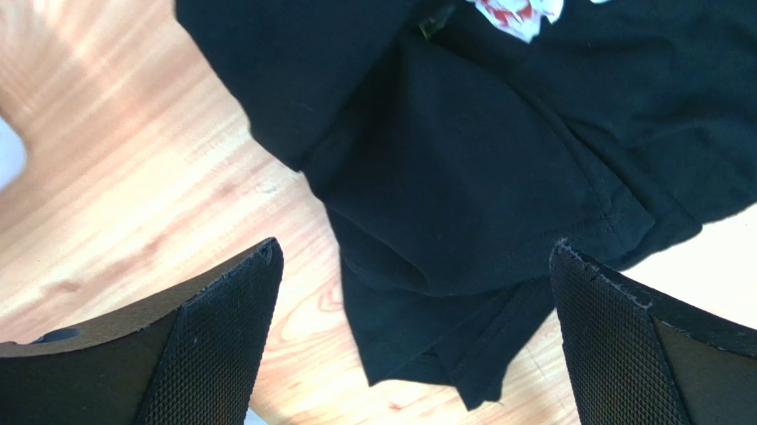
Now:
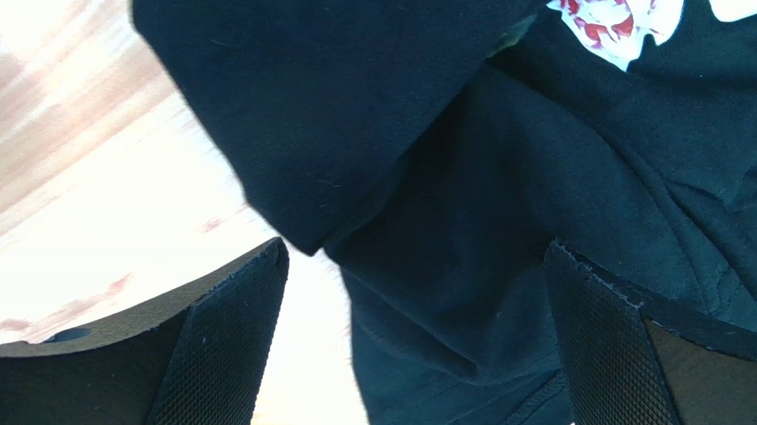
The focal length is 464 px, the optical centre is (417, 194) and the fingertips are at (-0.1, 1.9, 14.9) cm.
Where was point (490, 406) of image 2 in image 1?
[458, 332]
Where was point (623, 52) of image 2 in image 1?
[526, 29]
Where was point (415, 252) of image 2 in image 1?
[380, 182]
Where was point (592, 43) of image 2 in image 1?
[501, 23]
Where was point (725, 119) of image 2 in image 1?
[608, 73]
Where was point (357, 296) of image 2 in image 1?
[341, 234]
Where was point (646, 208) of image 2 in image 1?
[547, 135]
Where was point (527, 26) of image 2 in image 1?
[449, 13]
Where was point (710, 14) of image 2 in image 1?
out of view
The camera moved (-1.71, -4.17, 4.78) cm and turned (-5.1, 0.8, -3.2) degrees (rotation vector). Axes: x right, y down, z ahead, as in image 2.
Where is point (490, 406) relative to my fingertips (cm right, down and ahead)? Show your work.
Same point in image 1: (458, 332)
Lens distortion: small
Corrected for the turn = (458, 332) rotated by (5.1, -0.8, 3.2) degrees = (444, 290)
Shift in y = 290 − 406 = -116 px
Pixels from centre = 290 − 194 = 96 px
Depth = (focal length × move down − pixels from centre × move ahead) / shift = (464 × (-4.17) − 96 × 4.78) / (-116) = (-1934.88 − 458.88) / (-116) = -2393.76 / (-116) = 20.6 cm
Right of the camera = (x − centre x) × depth / focal length = (490 − 417) × 20.6 / 464 = 3.2 cm
Down from the camera = (y − centre y) × depth / focal length = (406 − 194) × 20.6 / 464 = 9.4 cm
Offset = (right, down, depth) − fingertips = (3.2, 9.4, 20.6) − (-0.1, 1.9, 14.9) = (3.3, 7.5, 5.7) cm
Would closing now pinch that exact spot? no
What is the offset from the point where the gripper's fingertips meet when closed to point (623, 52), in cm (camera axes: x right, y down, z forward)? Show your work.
Same point in image 1: (526, 29)
Lens distortion: small
Corrected for the turn = (526, 29) rotated by (5.1, -0.8, 3.2) degrees = (533, -12)
Shift in x = 533 − 623 = -90 px
Pixels from centre = 533 − 417 = 116 px
Depth = (focal length × move right − pixels from centre × move ahead) / shift = (464 × (-1.71) − 116 × 4.78) / (-90) = (-793.44 − 554.48) / (-90) = -1347.92 / (-90) = 15.0 cm
Right of the camera = (x − centre x) × depth / focal length = (623 − 417) × 15.0 / 464 = 6.7 cm
Down from the camera = (y − centre y) × depth / focal length = (52 − 194) × 15.0 / 464 = -4.6 cm
Offset = (right, down, depth) − fingertips = (6.7, -4.6, 15.0) − (-0.1, 1.9, 14.9) = (6.8, -6.5, 0.1) cm
Would closing now pinch that exact spot? no
